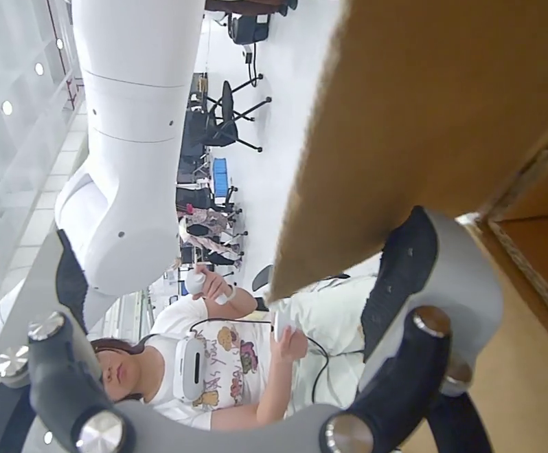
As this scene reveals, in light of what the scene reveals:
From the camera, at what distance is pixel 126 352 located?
2.876ft

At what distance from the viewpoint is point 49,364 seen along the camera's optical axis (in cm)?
6.6

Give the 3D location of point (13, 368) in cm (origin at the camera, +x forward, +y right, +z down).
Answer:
(7.0, -6.1, 3.4)

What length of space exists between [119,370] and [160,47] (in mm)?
897

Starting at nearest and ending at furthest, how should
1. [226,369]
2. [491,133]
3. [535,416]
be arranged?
1. [491,133]
2. [535,416]
3. [226,369]

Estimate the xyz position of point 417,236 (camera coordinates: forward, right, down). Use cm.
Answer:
(9.7, 4.0, 0.3)

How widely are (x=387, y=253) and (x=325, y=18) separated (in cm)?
216.9

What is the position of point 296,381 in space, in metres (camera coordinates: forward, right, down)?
(0.893, 0.055, 0.417)

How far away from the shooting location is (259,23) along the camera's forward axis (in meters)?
2.775

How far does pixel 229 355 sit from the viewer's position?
987 millimetres

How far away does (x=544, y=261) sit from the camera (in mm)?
137

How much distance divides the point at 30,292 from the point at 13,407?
0.030m

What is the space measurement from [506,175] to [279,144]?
9.096ft

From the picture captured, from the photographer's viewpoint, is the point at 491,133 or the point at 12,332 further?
the point at 491,133

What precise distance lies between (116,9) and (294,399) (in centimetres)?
93.8

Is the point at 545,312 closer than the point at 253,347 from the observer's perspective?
Yes

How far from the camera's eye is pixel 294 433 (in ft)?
0.197

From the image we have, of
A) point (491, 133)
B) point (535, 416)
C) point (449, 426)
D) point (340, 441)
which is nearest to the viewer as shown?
point (340, 441)

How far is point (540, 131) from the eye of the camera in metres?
0.113

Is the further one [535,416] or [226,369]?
[226,369]

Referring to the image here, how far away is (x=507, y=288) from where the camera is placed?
5.60 inches

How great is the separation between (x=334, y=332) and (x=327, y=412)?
2.734 feet

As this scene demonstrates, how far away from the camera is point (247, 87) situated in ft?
11.385
